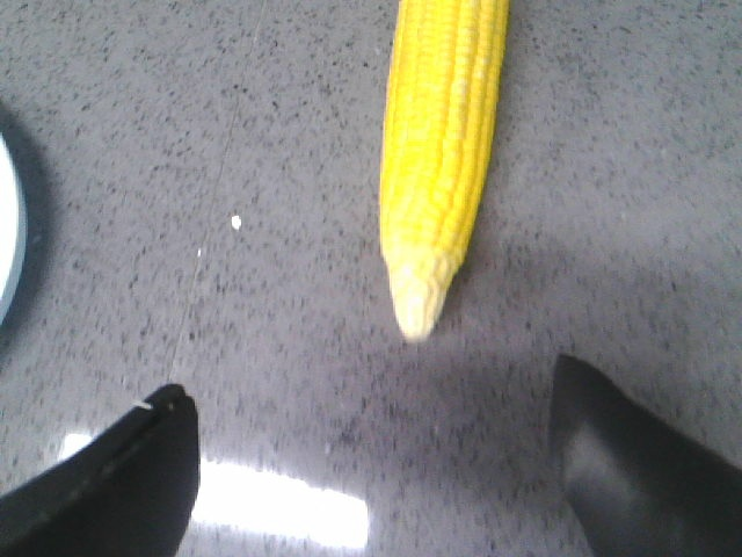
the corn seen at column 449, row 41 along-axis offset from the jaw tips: 15.9 cm
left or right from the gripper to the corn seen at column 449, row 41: right
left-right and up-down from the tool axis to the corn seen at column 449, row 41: right: 3.0 cm, up: 7.4 cm
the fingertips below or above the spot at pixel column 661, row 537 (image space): above
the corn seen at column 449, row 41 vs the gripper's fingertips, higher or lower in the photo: higher
